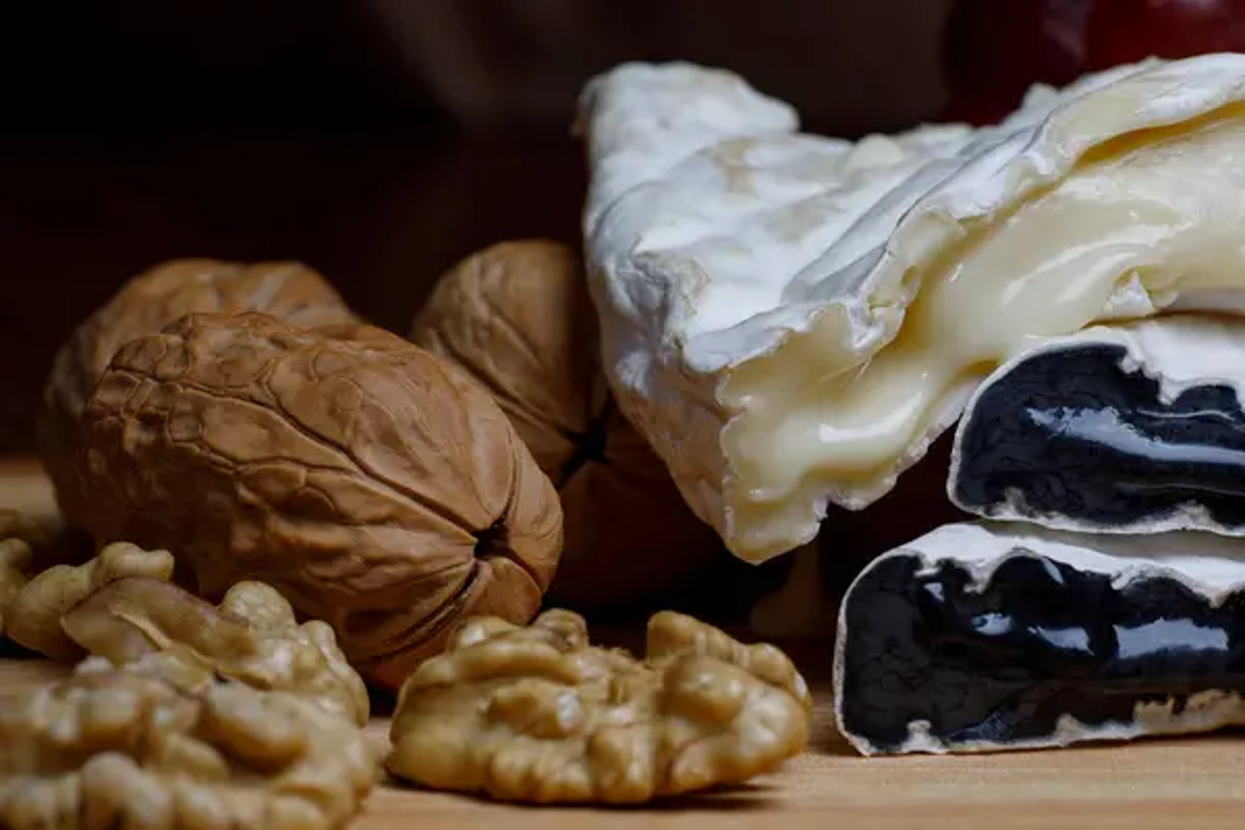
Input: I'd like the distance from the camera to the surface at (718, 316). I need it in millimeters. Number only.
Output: 281
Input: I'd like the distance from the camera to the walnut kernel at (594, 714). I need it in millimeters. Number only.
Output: 257
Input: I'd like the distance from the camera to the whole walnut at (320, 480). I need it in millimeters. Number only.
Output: 275
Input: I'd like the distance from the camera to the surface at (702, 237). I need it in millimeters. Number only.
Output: 299
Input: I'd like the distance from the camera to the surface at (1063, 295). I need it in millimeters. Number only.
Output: 274
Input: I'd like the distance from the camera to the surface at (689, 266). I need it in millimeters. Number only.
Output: 287
